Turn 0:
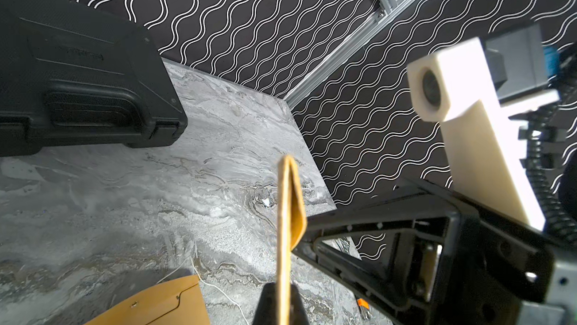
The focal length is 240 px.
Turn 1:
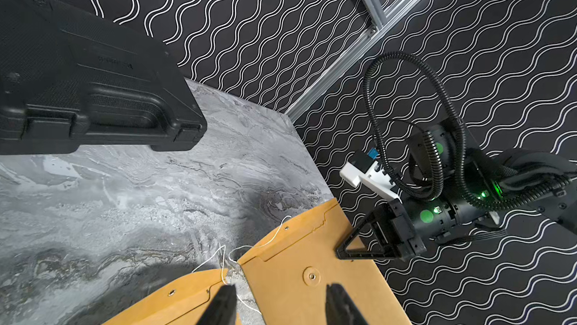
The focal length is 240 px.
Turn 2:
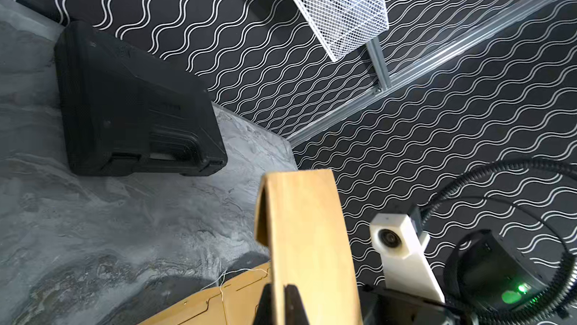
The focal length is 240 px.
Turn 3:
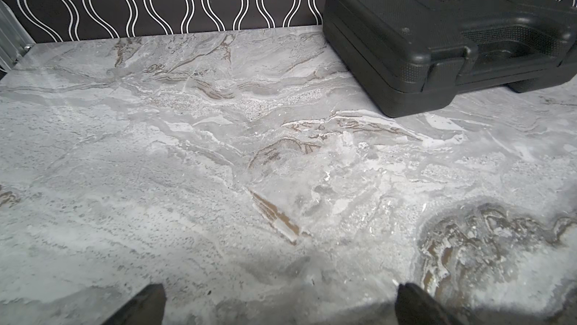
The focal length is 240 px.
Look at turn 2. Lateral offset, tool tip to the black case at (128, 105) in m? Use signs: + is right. -0.204
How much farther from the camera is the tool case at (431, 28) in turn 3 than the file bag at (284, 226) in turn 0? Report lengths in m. 0.137
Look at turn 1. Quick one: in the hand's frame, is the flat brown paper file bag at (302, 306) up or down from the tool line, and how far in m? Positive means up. -0.221
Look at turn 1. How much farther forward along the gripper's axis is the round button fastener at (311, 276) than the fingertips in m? 0.170
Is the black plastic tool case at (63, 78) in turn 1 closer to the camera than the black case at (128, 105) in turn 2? Yep.
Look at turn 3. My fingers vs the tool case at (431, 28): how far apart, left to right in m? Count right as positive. +0.132
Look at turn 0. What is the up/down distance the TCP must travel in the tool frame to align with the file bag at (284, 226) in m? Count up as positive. +0.032
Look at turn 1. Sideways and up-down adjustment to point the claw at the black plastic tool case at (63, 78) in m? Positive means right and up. [-0.218, +0.046]
